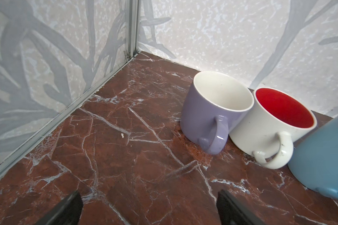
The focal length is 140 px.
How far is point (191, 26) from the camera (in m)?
0.38
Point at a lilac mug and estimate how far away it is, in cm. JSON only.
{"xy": [209, 111], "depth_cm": 18.2}
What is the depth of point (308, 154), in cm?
20.4
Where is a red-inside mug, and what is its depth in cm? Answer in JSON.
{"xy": [270, 124], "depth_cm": 18.9}
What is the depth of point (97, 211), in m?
0.16
